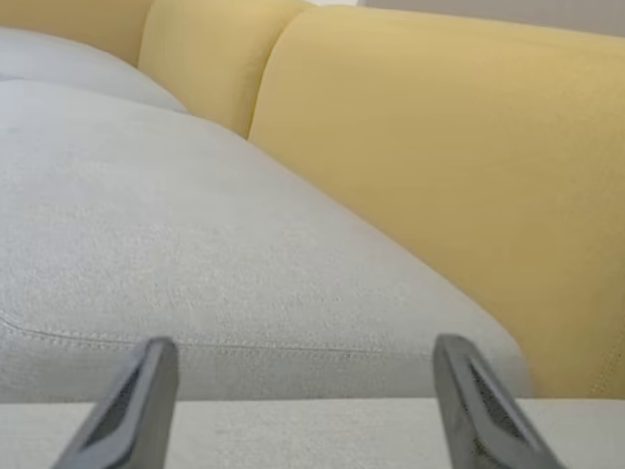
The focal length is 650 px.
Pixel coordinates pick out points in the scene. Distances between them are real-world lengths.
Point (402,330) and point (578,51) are 0.45 metres apart.
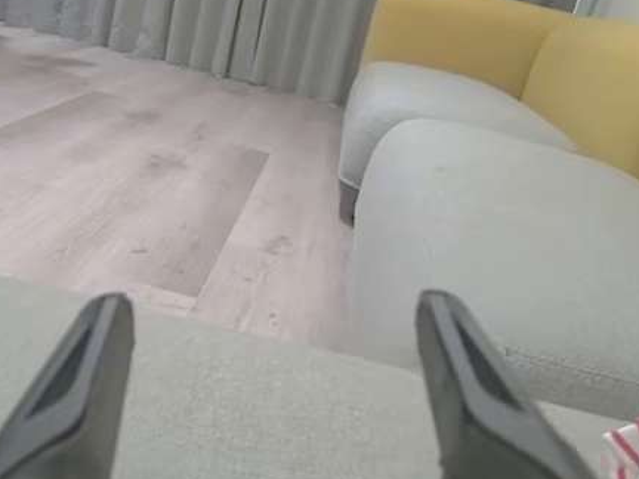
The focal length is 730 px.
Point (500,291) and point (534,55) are 2.25 metres apart.
